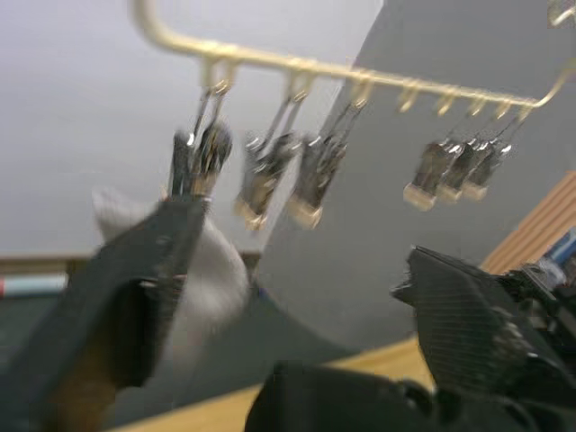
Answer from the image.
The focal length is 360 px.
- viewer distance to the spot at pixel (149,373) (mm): 68
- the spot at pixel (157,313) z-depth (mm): 64
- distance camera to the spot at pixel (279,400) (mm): 43
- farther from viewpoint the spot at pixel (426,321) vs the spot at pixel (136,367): spot at pixel (426,321)
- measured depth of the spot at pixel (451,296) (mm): 82
